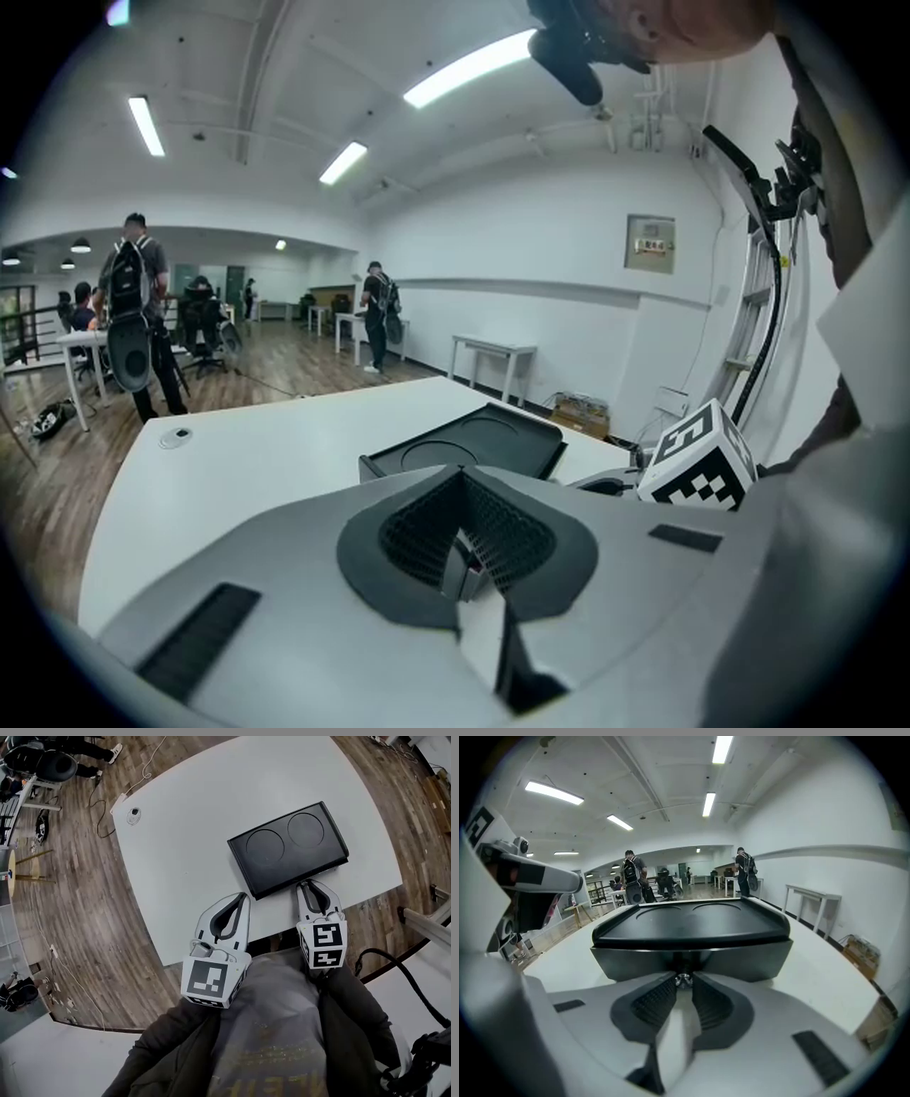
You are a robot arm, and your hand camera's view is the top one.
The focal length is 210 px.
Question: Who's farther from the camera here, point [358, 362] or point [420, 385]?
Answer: point [358, 362]

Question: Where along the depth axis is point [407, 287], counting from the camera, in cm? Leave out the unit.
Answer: 357

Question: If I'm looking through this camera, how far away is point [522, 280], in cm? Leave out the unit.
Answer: 232

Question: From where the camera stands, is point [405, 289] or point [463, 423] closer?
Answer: point [463, 423]

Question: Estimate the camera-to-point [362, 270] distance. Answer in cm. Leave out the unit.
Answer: 425

